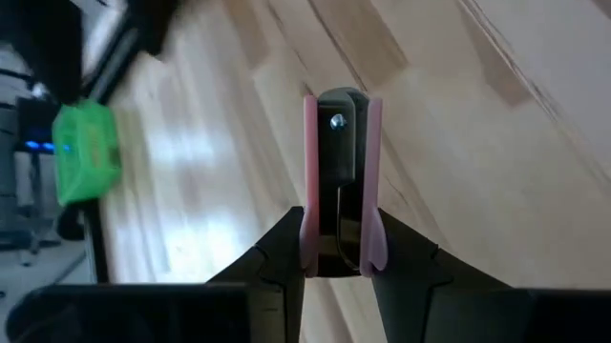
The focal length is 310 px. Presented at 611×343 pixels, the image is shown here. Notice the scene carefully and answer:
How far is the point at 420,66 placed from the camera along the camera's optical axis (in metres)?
0.210

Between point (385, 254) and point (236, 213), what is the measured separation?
0.837 ft

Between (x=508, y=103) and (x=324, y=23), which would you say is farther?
(x=324, y=23)

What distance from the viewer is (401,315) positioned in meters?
0.073

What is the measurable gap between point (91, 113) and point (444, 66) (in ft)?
1.705

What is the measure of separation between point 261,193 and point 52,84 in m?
0.197

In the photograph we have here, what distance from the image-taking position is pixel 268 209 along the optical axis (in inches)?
11.40

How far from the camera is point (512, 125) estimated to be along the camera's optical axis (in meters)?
0.176

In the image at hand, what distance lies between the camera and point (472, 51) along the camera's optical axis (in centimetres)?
19.1

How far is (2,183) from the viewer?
2531mm

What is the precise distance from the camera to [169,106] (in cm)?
41.5

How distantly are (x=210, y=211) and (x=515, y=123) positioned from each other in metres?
0.292

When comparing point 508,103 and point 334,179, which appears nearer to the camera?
point 334,179

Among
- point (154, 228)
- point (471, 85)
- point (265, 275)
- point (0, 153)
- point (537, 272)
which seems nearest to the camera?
point (265, 275)

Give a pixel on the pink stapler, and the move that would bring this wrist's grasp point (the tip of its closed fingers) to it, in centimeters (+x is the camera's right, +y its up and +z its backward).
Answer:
(340, 181), offset (-0.1, 1.7, 2.3)

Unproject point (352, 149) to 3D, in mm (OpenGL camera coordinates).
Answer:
(13, 7, -86)

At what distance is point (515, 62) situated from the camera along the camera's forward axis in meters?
0.177

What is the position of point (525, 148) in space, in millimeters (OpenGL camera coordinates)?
(122, 14, -171)
